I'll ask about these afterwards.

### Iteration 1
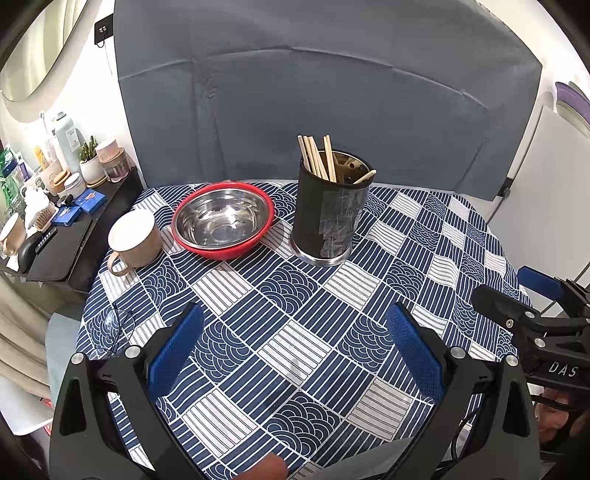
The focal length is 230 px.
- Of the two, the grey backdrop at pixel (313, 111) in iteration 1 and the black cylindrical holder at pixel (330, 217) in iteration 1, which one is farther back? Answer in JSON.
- {"value": "grey backdrop"}

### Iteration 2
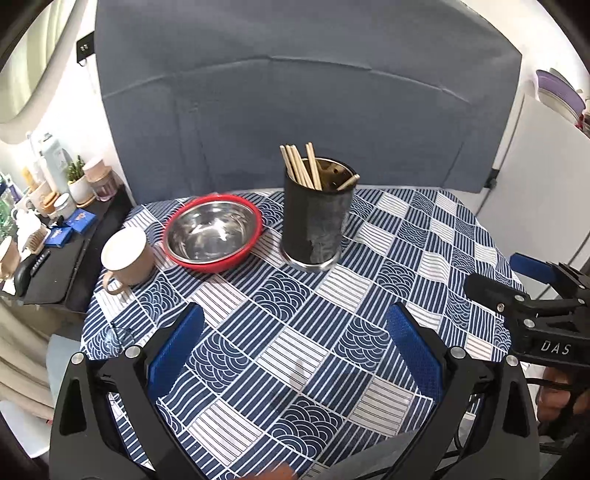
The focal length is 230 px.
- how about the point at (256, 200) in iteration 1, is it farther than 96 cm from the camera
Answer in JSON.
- {"value": false}
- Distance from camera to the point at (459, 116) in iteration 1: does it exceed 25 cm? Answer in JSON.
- {"value": true}
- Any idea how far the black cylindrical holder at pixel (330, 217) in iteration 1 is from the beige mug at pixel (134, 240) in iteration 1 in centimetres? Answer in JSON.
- {"value_cm": 30.9}
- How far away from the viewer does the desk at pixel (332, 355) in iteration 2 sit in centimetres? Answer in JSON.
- {"value_cm": 28.8}
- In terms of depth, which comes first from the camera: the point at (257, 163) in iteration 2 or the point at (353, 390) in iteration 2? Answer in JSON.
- {"value": "point at (353, 390) in iteration 2"}
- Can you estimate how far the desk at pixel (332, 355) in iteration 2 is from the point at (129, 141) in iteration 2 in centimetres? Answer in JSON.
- {"value_cm": 58.0}
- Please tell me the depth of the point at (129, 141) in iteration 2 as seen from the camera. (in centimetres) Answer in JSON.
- {"value_cm": 37.8}
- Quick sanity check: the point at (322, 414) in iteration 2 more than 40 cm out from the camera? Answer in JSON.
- {"value": false}
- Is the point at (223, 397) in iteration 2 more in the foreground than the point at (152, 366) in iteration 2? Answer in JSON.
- {"value": false}
